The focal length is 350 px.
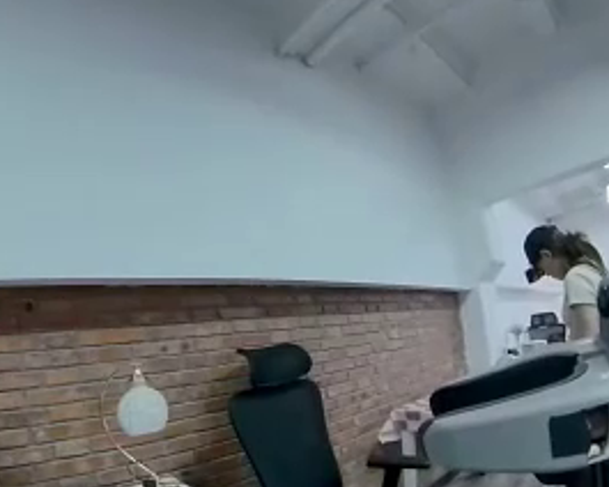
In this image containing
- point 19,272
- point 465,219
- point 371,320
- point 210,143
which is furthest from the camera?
point 465,219

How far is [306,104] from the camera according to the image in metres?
1.94

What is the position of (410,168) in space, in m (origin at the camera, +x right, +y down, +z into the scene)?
(0.765, -0.549, 2.630)

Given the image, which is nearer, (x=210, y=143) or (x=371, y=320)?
(x=210, y=143)

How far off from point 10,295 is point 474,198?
3.27m

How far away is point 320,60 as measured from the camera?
83.15 inches

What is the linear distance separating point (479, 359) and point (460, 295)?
1.843ft

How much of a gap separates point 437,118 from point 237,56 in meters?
2.24

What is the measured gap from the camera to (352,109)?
2301mm

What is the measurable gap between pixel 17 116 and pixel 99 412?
98.7 centimetres

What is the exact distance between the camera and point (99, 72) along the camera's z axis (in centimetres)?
112.0

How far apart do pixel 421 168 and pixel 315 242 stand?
1.57m

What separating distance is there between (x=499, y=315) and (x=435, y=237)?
1258 mm

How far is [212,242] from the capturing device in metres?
1.22

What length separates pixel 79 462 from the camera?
0.75m

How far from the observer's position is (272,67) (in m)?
1.84

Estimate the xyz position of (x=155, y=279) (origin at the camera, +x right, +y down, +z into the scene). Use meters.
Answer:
(-0.465, 0.099, 1.022)

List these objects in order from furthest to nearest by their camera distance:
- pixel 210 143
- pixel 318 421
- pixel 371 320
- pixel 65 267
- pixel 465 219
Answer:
pixel 465 219, pixel 371 320, pixel 210 143, pixel 318 421, pixel 65 267

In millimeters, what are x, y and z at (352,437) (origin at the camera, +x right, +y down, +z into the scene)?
(285, 966, 1610)

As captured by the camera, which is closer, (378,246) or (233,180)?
(233,180)

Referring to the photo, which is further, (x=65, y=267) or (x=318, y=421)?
(x=318, y=421)

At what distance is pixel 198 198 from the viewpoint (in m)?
1.24

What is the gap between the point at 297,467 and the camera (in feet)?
3.42
